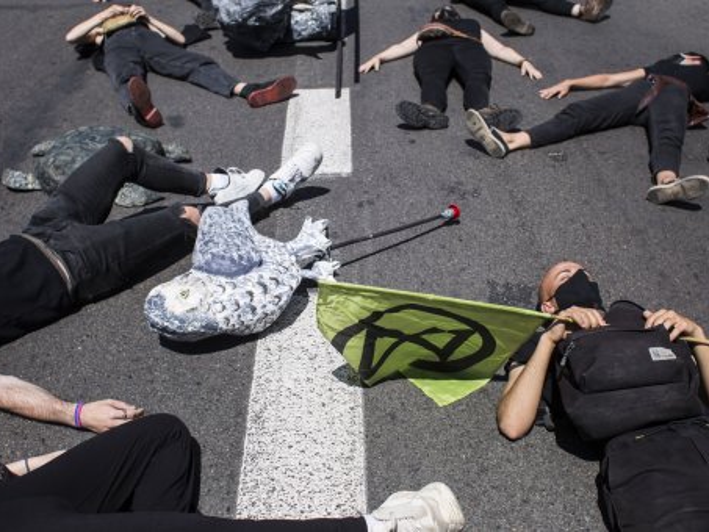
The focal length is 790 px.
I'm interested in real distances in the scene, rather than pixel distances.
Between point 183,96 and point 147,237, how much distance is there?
2.71 meters

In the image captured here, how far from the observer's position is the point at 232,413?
3.36 meters

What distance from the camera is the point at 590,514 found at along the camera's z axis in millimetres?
2891

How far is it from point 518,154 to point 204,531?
3.69 meters

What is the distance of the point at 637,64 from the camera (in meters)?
6.78

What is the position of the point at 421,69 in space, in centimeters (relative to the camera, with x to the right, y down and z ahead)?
(54, -157, 629)

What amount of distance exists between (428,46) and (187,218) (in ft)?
10.5

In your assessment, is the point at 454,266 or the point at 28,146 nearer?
the point at 454,266

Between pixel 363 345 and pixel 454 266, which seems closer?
pixel 363 345

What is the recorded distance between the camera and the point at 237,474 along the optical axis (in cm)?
308

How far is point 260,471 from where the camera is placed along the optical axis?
3090mm

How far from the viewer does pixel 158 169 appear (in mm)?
4619

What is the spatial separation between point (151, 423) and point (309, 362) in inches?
35.7

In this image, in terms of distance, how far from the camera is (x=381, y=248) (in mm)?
4384

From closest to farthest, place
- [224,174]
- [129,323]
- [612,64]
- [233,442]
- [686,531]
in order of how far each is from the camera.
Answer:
[686,531]
[233,442]
[129,323]
[224,174]
[612,64]

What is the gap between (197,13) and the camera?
820 centimetres

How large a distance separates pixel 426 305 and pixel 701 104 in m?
3.87

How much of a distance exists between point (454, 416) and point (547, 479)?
462 millimetres

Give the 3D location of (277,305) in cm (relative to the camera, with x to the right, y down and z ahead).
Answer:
(-36, 19, 366)

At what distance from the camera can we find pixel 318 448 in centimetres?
320

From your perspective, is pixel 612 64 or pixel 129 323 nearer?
pixel 129 323

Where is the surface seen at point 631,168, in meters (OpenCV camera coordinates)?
(1.83, -0.64, 5.19)

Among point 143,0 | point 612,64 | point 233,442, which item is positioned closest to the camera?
point 233,442
